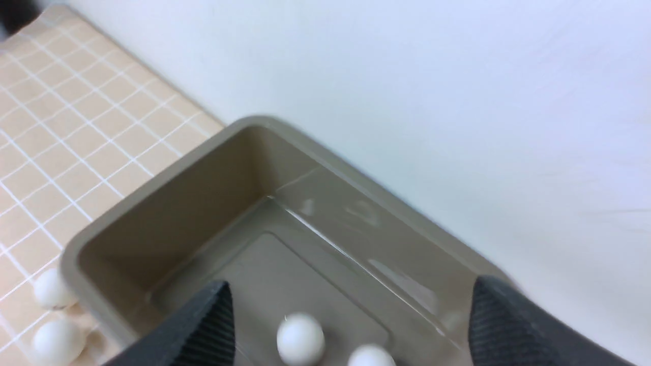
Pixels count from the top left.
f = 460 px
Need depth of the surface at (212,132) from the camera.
56.1 cm

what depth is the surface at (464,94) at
27.8 cm

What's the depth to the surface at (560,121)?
24.5 cm

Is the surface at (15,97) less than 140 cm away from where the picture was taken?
Yes

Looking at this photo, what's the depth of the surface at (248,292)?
44.3 cm

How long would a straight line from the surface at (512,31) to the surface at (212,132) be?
40.8 cm

